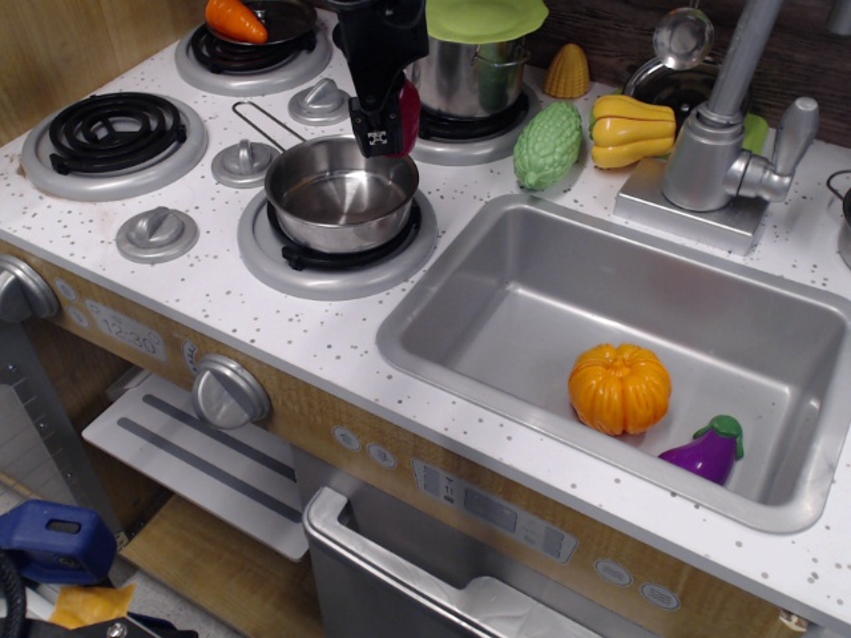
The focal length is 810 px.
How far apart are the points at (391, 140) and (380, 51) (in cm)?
5.8
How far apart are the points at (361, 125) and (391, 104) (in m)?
0.022
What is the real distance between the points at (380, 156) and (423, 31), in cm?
8.7
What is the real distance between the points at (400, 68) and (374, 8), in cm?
3.8
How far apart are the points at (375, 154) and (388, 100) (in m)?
0.049
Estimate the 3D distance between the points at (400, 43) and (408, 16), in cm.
1.8
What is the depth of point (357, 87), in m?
0.446
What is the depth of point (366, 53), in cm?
44.9
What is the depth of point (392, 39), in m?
0.442
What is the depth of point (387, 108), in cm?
45.5
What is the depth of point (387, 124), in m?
0.465
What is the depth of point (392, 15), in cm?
42.8
